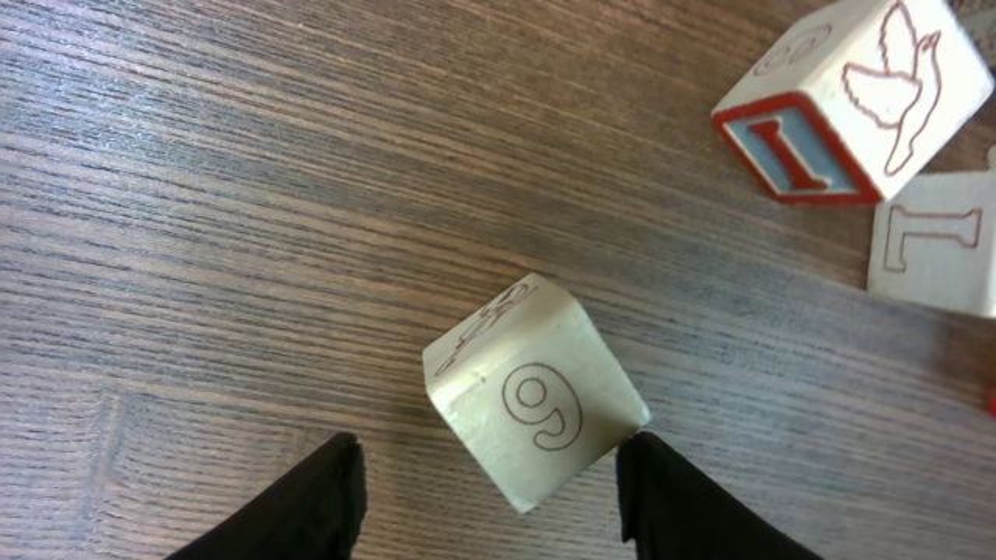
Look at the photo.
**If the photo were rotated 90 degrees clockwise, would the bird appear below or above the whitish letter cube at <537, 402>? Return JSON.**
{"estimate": "below"}

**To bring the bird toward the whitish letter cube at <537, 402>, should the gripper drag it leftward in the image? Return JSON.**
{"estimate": "yes"}

